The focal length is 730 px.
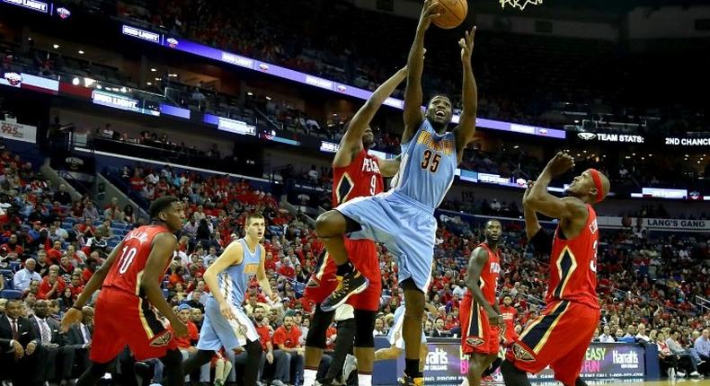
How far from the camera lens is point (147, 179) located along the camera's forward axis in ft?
80.1

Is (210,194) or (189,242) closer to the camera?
(189,242)

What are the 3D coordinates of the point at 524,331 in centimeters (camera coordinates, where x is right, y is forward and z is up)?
(132, 570, -108)

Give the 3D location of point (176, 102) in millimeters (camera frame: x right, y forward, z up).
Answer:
(-6778, 27844, 3432)

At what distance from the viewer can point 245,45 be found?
32219mm

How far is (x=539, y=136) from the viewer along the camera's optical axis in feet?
137

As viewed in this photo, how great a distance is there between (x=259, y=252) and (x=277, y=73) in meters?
25.2

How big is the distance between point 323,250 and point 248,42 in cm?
2728

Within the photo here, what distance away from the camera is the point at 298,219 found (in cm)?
2748

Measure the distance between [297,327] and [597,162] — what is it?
116 feet

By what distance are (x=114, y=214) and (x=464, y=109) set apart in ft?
54.1

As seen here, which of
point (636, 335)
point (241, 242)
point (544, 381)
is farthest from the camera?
point (636, 335)

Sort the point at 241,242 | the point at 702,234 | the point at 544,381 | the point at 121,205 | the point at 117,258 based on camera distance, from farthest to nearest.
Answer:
1. the point at 702,234
2. the point at 121,205
3. the point at 544,381
4. the point at 241,242
5. the point at 117,258

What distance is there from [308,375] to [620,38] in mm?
45023

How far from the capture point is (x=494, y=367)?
1305 centimetres

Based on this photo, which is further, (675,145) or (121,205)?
(675,145)

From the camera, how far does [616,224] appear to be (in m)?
41.9

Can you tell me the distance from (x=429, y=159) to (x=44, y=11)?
23.2 m

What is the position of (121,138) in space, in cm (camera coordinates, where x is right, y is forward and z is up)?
(-859, 2698, 200)

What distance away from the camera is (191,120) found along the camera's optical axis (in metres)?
28.2

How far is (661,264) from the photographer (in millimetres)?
37125

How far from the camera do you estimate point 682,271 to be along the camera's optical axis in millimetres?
36375

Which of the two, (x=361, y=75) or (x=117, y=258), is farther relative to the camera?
(x=361, y=75)
